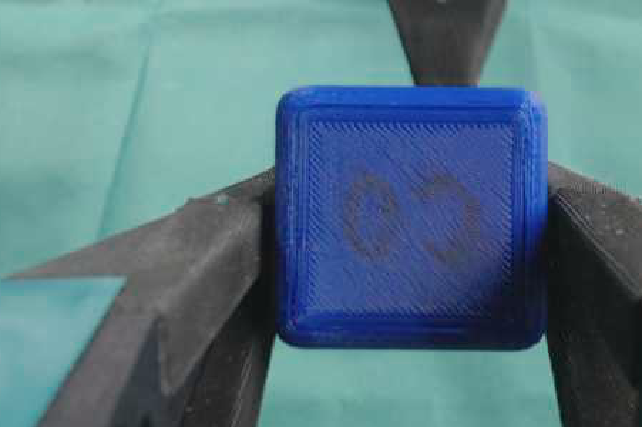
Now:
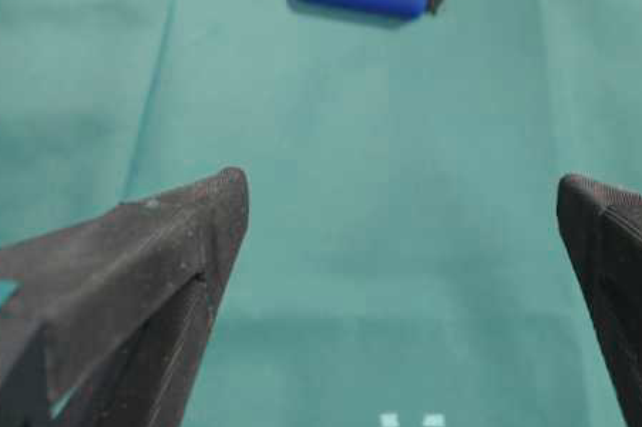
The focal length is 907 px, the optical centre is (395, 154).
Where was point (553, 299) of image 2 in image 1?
[547, 377]
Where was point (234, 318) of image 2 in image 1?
hidden
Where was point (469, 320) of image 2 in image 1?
[457, 401]
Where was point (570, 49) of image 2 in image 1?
[564, 101]
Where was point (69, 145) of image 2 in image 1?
[34, 206]
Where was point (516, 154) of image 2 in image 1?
hidden
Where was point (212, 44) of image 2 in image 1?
[189, 96]
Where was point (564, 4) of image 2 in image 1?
[558, 53]
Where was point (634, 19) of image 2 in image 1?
[631, 69]
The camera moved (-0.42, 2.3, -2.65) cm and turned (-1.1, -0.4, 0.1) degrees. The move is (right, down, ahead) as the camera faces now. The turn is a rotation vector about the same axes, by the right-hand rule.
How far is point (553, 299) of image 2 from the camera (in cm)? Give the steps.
In image 1: (547, 377)
Lens distortion: small
With the camera's turn undone = (547, 377) rotated by (1.1, 0.4, -0.1) degrees = (553, 359)
Parallax in y = 359 - 299 = 60 px
Pixels from centre = 359 - 154 = 205 px
Depth = (focal length * move down - pixels from centre * move ahead) / parallax = (907 * 2.3 - 205 * (-2.65)) / 60 = (2086.1 - (-543.25)) / 60 = 2629.35 / 60 = 43.8 cm
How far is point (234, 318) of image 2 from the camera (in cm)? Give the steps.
In image 1: hidden, so can't triangulate
Depth by eye ~ 43.4 cm
